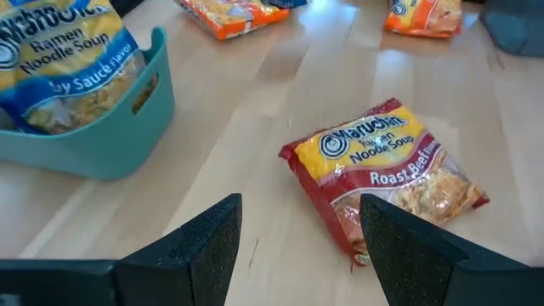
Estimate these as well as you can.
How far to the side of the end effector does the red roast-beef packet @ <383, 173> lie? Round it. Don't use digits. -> seven centimetres to the right
